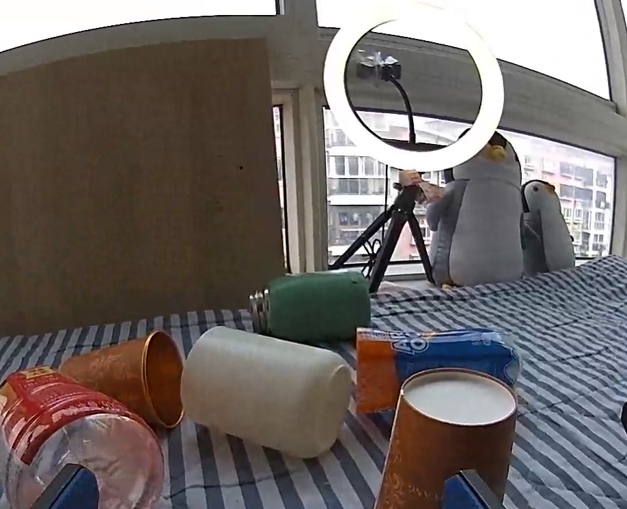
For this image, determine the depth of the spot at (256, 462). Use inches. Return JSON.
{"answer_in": 9.6}
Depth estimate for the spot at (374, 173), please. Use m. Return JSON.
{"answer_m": 0.721}
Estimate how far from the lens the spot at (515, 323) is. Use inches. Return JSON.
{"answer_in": 19.6}
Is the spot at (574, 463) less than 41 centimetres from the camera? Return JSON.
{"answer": true}
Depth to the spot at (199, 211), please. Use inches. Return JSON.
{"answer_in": 21.8}
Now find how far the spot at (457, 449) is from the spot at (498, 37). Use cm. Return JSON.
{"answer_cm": 90.3}
